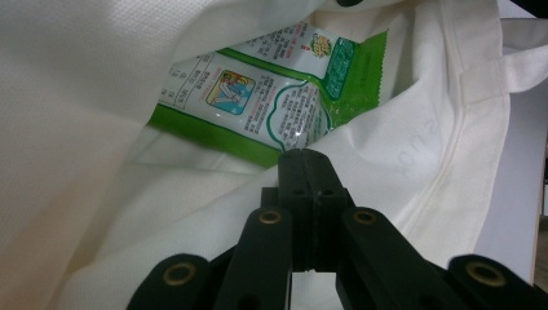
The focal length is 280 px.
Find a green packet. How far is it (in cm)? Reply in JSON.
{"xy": [256, 98], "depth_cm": 15.2}
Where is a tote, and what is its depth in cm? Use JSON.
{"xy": [438, 136], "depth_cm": 15.3}
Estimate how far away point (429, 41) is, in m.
0.19
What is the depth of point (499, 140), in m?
0.17
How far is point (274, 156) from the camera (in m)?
0.15
